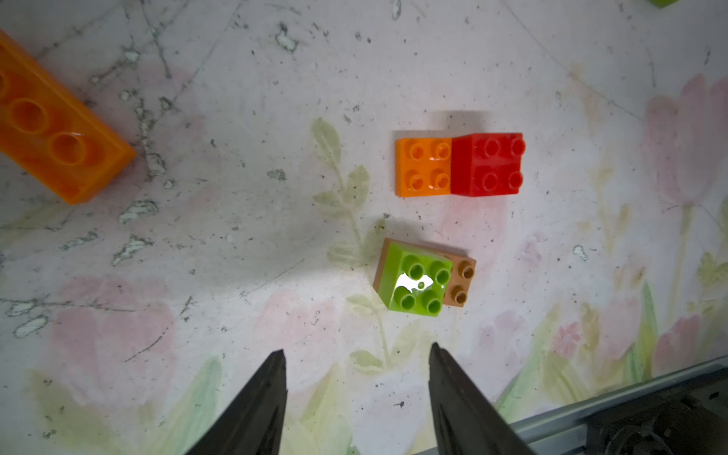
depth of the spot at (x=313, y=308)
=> 15.8 cm
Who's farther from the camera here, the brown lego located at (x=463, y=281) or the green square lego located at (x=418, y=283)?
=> The brown lego
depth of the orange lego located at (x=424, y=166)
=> 14.9 cm
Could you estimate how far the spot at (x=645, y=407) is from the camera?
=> 24.1 cm
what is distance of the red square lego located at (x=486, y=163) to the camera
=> 13.8 cm
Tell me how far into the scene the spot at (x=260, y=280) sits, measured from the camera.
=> 14.7 cm
